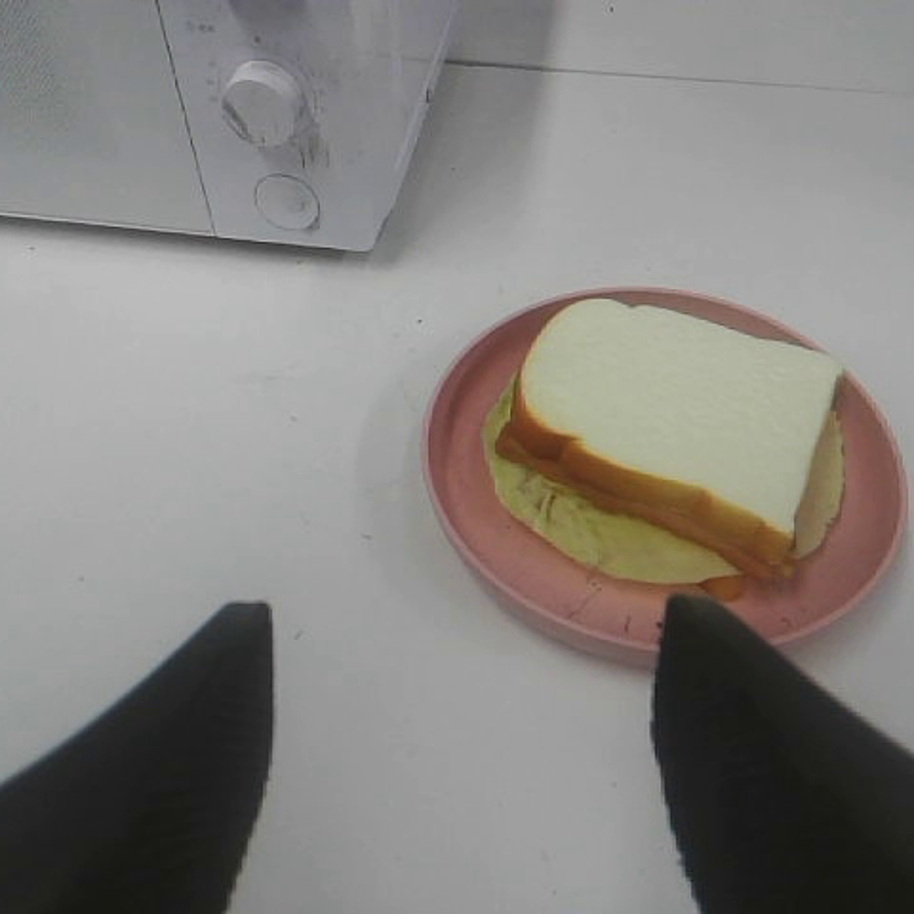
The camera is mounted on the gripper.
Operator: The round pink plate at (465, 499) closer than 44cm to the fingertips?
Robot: Yes.
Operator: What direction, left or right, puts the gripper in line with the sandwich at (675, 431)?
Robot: My answer: right.
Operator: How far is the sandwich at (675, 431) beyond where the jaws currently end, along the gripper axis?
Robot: It's 0.264m.
